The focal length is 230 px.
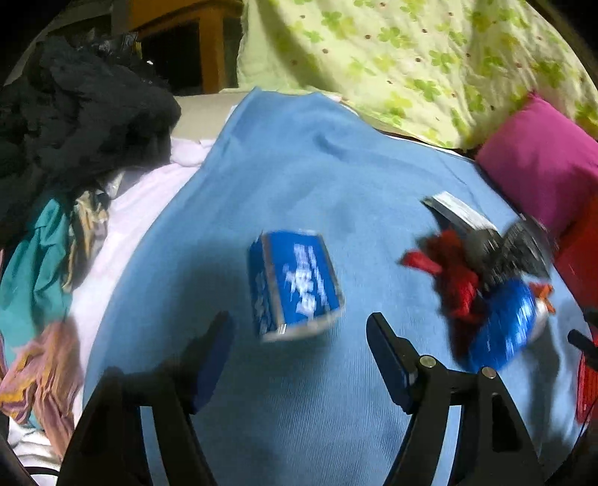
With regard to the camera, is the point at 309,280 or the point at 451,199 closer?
the point at 309,280

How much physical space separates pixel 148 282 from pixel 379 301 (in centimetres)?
24.9

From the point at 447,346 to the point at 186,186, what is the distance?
0.415 m

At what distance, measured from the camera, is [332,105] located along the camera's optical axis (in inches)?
17.18

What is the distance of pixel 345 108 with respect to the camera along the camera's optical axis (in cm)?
45.2

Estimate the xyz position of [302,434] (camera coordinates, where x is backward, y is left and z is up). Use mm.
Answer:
(-138, -3, -138)

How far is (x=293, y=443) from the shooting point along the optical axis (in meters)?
0.133

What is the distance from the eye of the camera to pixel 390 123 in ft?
1.818

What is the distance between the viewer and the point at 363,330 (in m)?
0.199

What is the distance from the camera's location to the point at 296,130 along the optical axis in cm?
41.4

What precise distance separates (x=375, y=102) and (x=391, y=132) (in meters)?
0.123

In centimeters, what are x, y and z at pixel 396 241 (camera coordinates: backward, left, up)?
(-26.8, -12.2, 1.8)

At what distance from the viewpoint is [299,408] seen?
0.498 ft

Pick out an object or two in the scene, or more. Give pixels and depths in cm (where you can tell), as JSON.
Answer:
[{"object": "red basket", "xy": [585, 381]}, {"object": "blue carton", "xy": [295, 286], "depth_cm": 18.0}, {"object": "blue blanket", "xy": [299, 168], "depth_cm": 36.3}]

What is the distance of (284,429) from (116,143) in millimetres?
455

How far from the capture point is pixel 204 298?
8.25 inches

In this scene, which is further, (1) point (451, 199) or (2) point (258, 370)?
(1) point (451, 199)

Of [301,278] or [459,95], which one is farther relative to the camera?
[459,95]
